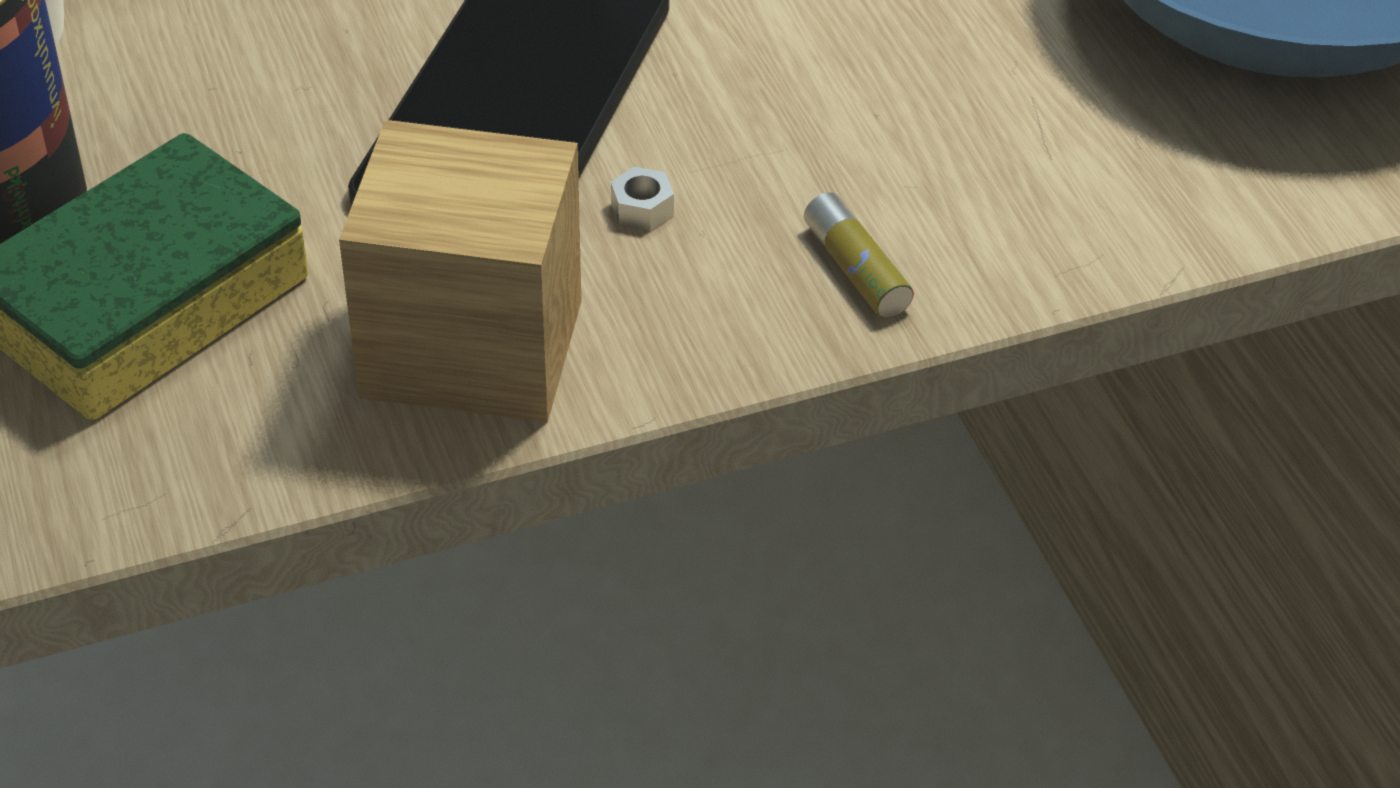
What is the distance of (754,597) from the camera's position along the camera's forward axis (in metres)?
1.700

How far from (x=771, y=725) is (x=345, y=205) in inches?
33.84

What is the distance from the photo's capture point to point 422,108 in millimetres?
856

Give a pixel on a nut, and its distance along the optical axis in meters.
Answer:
[642, 188], 0.835 meters

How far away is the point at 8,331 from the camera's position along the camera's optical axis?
0.767 metres

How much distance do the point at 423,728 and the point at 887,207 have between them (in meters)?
0.869

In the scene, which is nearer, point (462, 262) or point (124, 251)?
point (462, 262)

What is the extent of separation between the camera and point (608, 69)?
87.2 cm

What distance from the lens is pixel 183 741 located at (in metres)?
1.610

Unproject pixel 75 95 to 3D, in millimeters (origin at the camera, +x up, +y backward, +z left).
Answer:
(106, -870, 222)

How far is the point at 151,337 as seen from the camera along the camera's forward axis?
76.1cm

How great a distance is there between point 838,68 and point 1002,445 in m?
0.894

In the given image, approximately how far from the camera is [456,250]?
0.720m

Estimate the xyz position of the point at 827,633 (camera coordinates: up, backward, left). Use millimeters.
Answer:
(-165, -1680, -88)

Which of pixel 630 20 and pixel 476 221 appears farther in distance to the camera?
pixel 630 20

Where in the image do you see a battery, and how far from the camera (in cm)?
(858, 255), 80.1 cm

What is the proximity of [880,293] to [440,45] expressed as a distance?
0.653ft

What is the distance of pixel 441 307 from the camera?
2.415ft

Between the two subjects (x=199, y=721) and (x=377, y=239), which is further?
(x=199, y=721)
